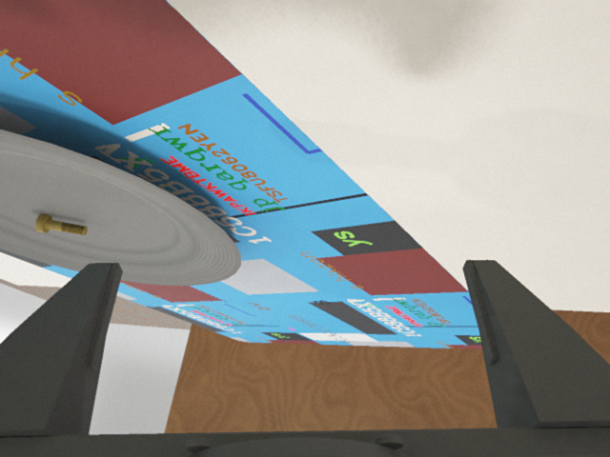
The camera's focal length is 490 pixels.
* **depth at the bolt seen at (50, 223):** 12 inches
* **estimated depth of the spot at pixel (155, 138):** 8 inches
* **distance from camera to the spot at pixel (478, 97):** 6 inches
